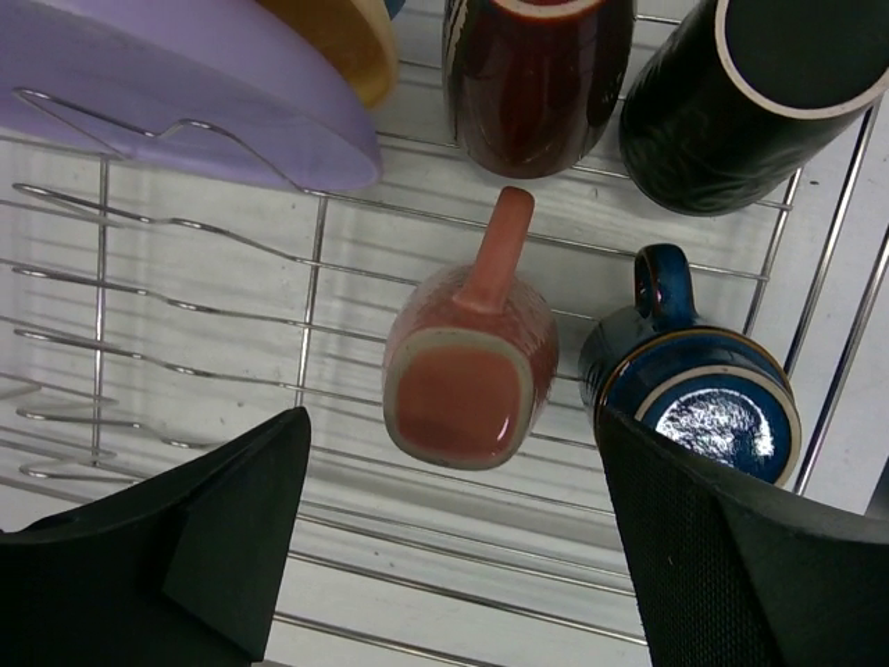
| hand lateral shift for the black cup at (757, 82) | 79mm to the right. |
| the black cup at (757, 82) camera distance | 138mm. |
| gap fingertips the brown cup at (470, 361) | 15mm. |
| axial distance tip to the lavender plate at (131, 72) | 84mm. |
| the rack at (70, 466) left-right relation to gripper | Left. |
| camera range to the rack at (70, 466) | 322mm. |
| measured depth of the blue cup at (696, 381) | 158mm. |
